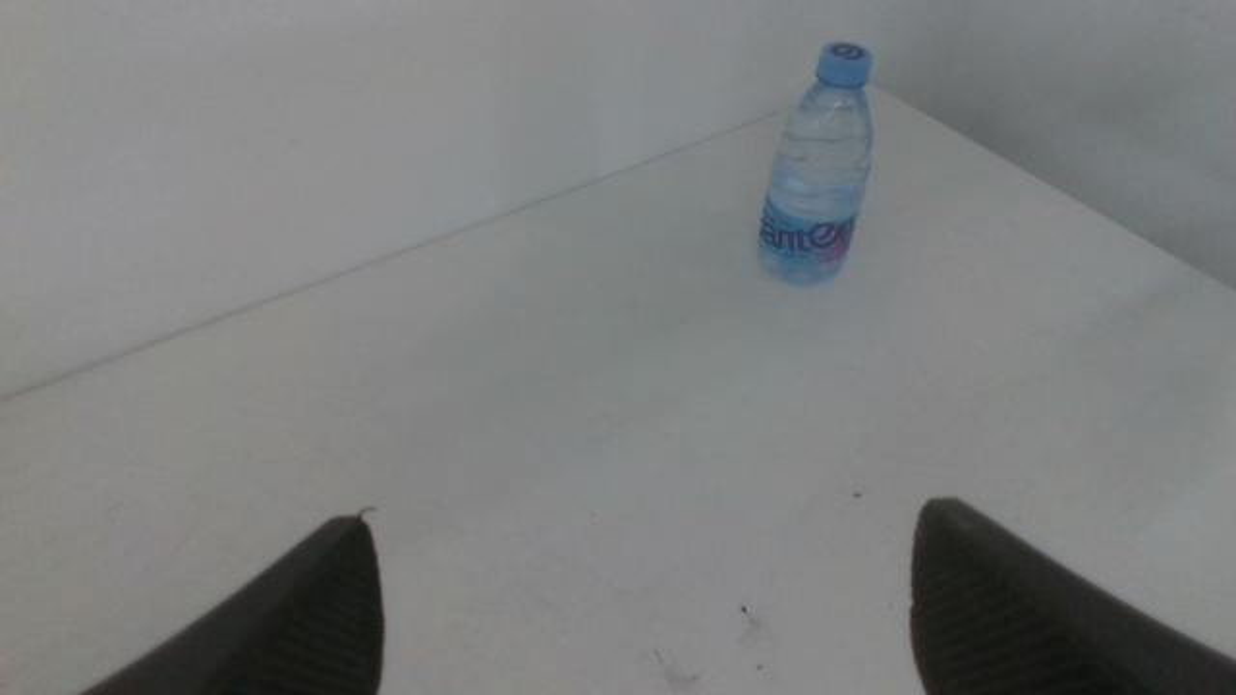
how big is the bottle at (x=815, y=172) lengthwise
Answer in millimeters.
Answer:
166 mm
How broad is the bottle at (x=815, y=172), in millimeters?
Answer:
61 mm
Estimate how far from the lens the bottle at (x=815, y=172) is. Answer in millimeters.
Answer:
555 mm
